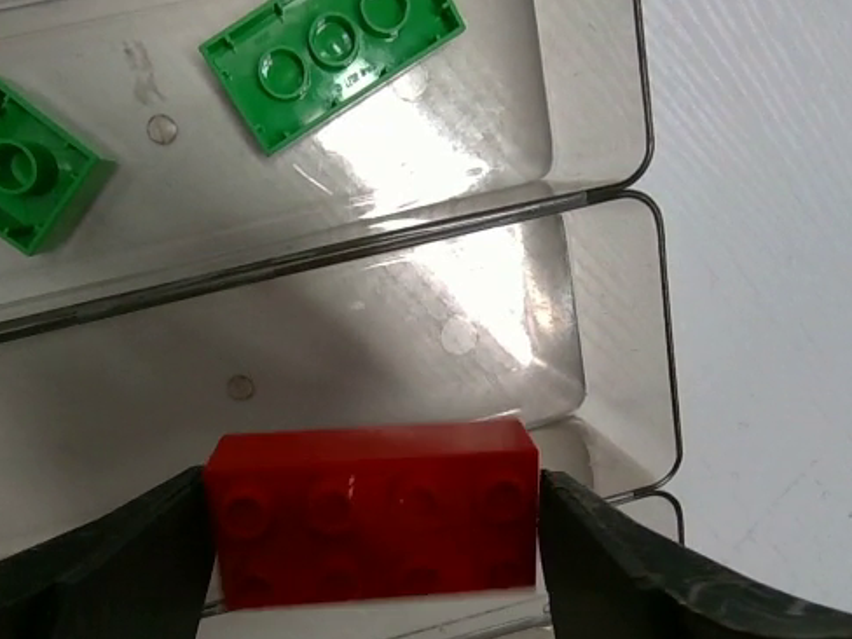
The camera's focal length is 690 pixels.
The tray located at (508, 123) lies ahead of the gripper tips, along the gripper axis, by 11.6 cm.
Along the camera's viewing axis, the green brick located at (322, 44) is 18.3 cm out.
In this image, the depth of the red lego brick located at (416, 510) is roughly 13.6 cm.
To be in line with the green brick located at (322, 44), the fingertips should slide 1.7 cm left.
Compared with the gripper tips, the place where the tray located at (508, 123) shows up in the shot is higher.
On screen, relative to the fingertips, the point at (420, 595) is lower.
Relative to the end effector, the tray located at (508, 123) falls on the right.
